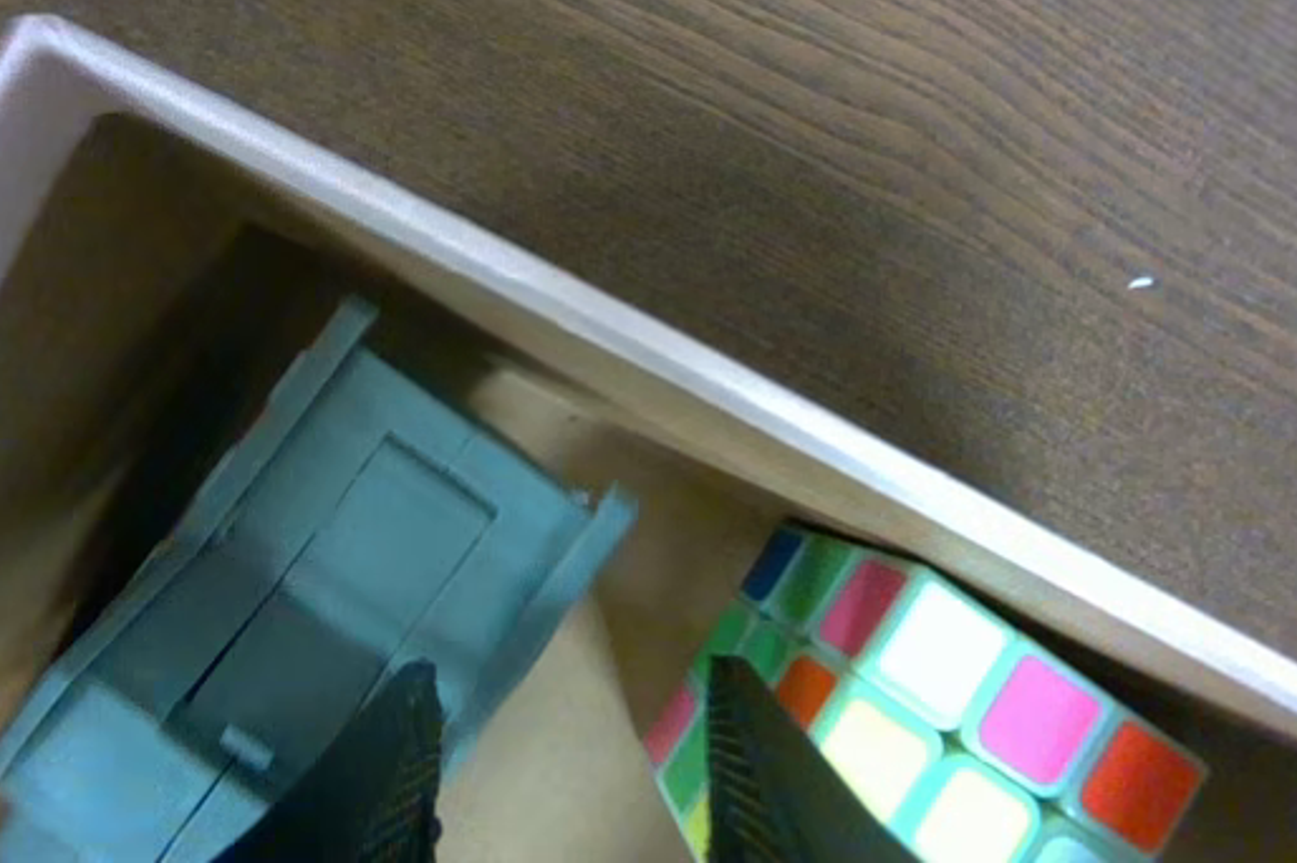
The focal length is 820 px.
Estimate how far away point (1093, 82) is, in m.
0.186
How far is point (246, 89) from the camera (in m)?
0.172
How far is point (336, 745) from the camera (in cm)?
7.2
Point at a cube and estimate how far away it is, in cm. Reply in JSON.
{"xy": [1038, 715], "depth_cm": 12.9}
